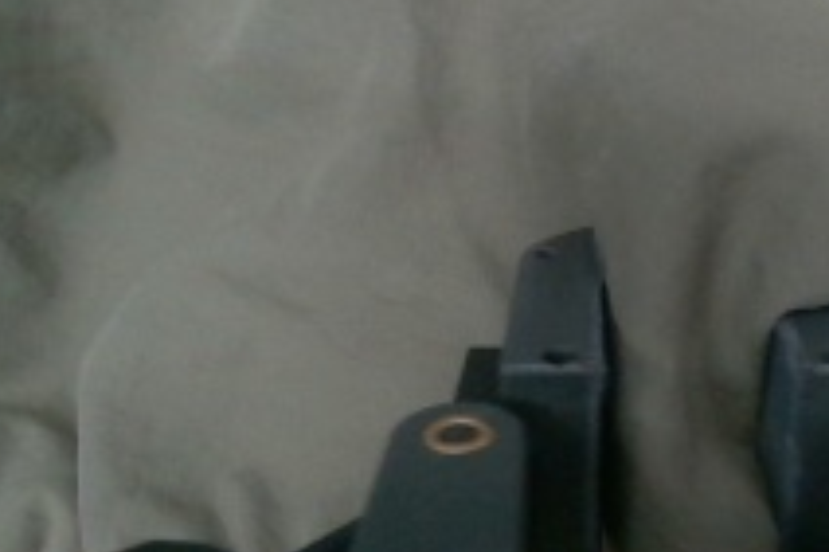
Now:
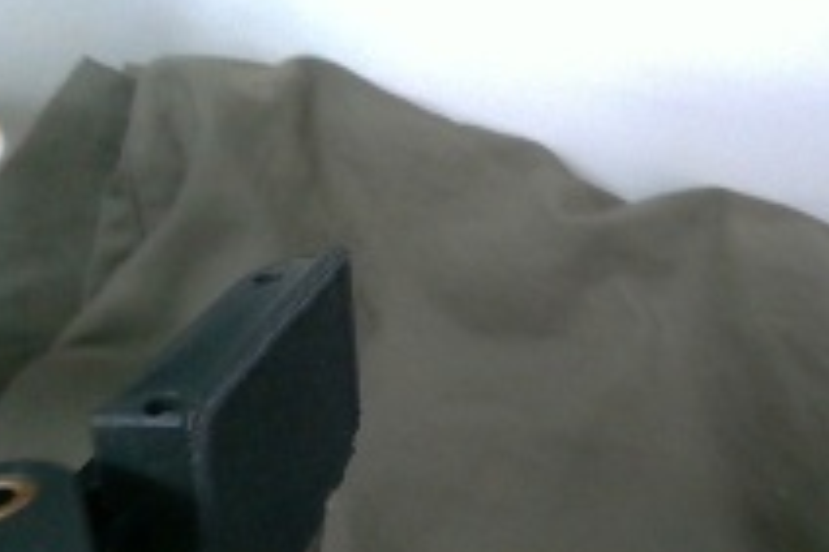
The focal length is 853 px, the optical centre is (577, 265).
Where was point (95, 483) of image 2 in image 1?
on the gripper
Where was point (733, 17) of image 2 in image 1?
out of view
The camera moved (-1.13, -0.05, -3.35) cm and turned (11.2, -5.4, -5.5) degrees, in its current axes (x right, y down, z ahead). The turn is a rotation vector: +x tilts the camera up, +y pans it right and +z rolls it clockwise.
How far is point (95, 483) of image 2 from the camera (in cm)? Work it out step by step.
In image 1: it moves with the camera, so can't triangulate
Estimated depth: about 6.4 cm
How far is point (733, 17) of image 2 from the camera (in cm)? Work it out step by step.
In image 1: out of view, so can't triangulate
Estimated depth: about 16.6 cm
